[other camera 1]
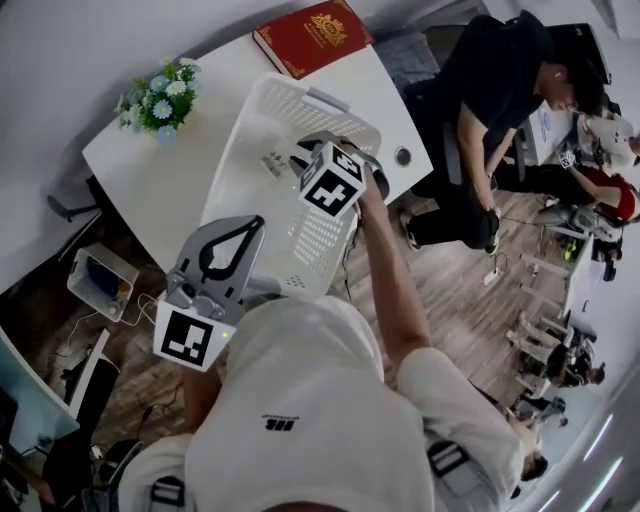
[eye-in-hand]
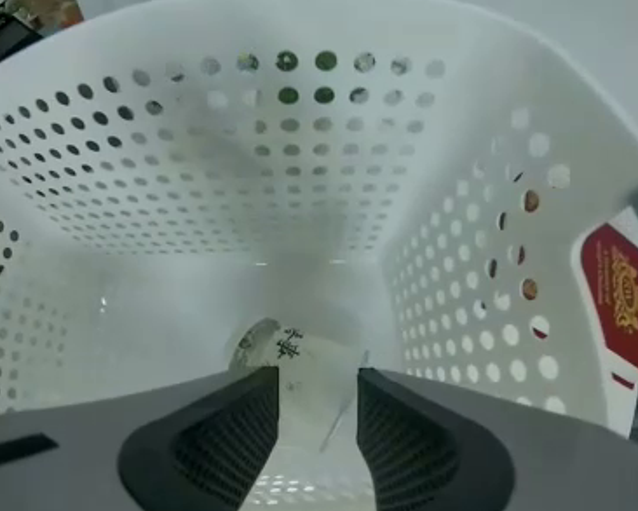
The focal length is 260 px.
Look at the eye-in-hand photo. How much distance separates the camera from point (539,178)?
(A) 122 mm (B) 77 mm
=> B
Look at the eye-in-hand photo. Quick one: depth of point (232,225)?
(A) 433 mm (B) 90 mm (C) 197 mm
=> C
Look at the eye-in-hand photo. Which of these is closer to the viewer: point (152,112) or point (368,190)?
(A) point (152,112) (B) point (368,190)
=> A
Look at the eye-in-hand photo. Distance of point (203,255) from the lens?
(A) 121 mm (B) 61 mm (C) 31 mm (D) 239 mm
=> D
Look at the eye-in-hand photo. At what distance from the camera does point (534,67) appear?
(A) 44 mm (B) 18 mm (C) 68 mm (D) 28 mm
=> C
